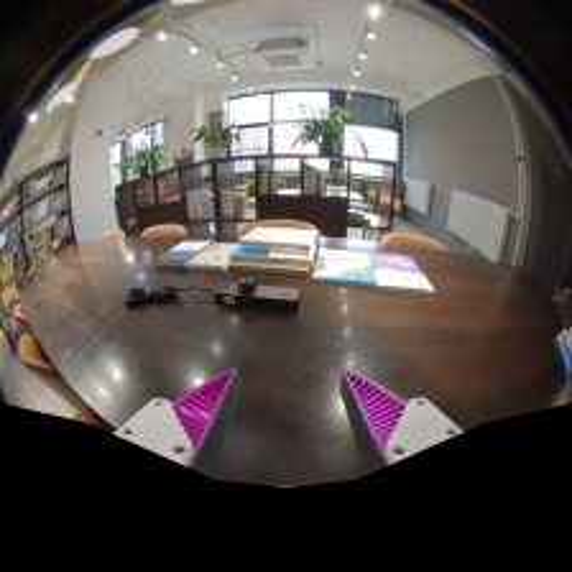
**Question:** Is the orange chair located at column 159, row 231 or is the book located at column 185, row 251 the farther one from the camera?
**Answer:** orange chair

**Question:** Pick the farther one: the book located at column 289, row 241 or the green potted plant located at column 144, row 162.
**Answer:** green potted plant

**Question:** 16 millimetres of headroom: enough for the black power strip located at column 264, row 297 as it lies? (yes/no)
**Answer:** no

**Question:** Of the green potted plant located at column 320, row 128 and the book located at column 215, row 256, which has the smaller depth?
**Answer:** book

